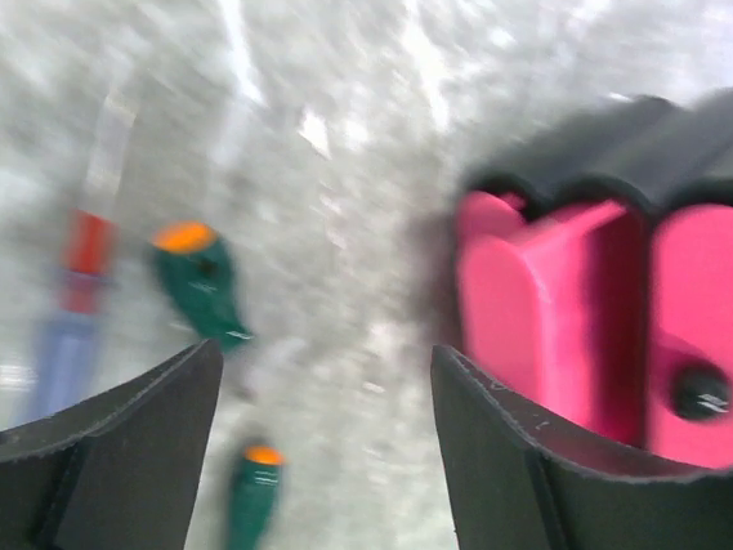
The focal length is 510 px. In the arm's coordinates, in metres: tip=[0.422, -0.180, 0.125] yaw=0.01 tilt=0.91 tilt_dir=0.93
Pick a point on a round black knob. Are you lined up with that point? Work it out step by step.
Round black knob: at (701, 394)
Going straight down, the gripper lands at: (215, 306)
Error right in the image: about 0.183 m
Error up in the image: about -0.043 m
Image right, in the arm's axes = (cos(yaw), sin(yaw)) = (cos(0.01), sin(0.01)) = (1.000, 0.010)
Image up, in the arm's axes = (-sin(yaw), cos(yaw)) = (-0.010, 1.000)
Move = error right * image right + error up * image up = 0.183 * (1.000, 0.010) + (-0.043) * (-0.010, 1.000) = (0.183, -0.041) m
Goal = tip + move = (0.422, -0.180) + (0.183, -0.041) = (0.605, -0.221) m
Distance to move = sqrt(0.183^2 + (-0.041)^2) = 0.188 m
Lined up (within 0.02 m)? 0.188 >= 0.02, so no
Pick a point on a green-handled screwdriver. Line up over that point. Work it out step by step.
Green-handled screwdriver: at (258, 473)
Going straight down, the gripper lands at: (215, 306)
Error right in the image: about 0.024 m
Error up in the image: about -0.091 m
Image right, in the arm's axes = (cos(yaw), sin(yaw)) = (cos(0.01), sin(0.01)) = (1.000, 0.010)
Image up, in the arm's axes = (-sin(yaw), cos(yaw)) = (-0.010, 1.000)
Move = error right * image right + error up * image up = 0.024 * (1.000, 0.010) + (-0.091) * (-0.010, 1.000) = (0.025, -0.091) m
Goal = tip + move = (0.422, -0.180) + (0.025, -0.091) = (0.447, -0.271) m
Distance to move = sqrt(0.025^2 + (-0.091)^2) = 0.094 m
Lined up before the move (within 0.02 m)? 0.094 >= 0.02, so no
